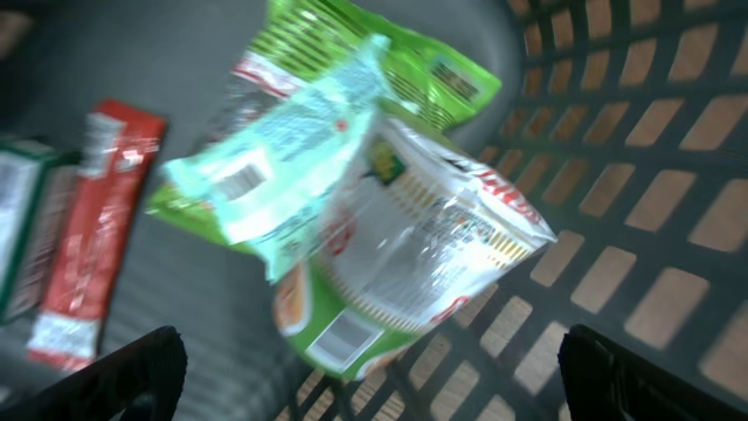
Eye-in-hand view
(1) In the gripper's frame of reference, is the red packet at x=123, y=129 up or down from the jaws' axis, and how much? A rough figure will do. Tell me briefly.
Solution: 2 centimeters up in the wrist view.
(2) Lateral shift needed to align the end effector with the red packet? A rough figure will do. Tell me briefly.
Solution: Something like 14 centimeters to the left.
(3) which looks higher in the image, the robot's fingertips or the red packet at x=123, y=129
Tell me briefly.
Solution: In the image, the red packet at x=123, y=129 appears higher than the robot's fingertips.
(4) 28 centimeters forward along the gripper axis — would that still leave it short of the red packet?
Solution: no
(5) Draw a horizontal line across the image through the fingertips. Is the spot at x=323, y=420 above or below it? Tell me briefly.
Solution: The spot at x=323, y=420 appears below the fingertips in the image.
